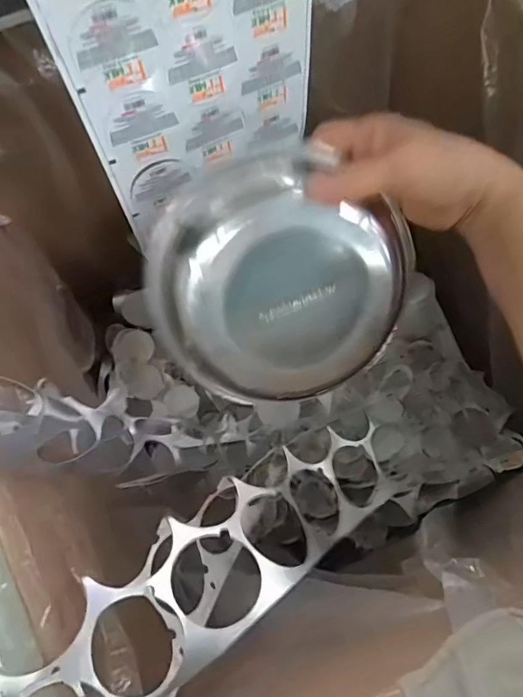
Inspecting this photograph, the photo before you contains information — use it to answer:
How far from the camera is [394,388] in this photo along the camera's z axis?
2.041 ft

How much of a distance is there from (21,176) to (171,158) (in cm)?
20.8

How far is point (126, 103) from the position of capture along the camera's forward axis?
0.33 meters

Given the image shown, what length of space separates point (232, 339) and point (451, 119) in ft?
1.28

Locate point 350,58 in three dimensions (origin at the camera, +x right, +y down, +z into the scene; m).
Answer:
(0.098, -0.320, 0.541)

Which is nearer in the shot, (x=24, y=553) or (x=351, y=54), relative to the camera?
(x=24, y=553)

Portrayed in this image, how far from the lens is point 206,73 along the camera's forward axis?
0.34m

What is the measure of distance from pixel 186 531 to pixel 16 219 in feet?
1.34

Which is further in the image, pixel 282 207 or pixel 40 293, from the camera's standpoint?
pixel 40 293

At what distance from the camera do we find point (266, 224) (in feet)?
1.06

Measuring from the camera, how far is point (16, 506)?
292 mm

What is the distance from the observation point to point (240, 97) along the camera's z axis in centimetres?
36.6

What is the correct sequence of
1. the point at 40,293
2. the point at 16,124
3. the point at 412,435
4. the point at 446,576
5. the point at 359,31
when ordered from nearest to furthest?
1. the point at 446,576
2. the point at 16,124
3. the point at 359,31
4. the point at 40,293
5. the point at 412,435

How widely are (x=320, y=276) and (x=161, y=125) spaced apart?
15.9cm

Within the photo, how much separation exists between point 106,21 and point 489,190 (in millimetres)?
246

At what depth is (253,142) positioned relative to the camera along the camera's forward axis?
1.366ft

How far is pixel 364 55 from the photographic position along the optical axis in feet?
1.74

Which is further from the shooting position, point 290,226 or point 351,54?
point 351,54

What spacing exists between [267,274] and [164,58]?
0.15m

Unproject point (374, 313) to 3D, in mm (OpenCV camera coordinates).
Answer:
(83, -26, 360)

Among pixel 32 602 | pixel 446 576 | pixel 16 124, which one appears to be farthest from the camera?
pixel 16 124

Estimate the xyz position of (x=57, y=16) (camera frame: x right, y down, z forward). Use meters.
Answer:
(-0.113, -0.184, 0.272)

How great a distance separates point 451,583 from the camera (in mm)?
317
